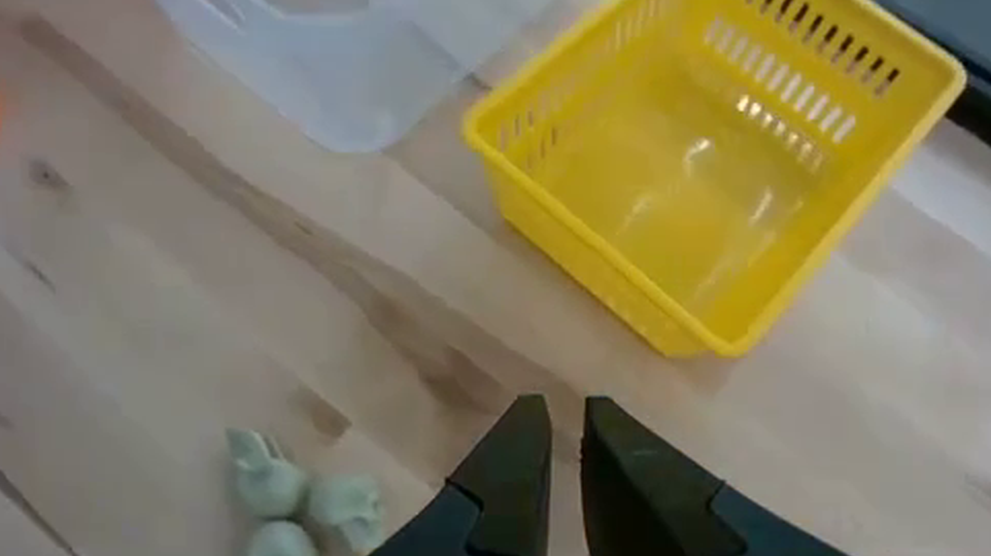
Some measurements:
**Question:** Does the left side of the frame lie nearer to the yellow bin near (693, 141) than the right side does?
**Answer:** no

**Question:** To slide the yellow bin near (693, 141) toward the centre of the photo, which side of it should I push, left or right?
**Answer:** right

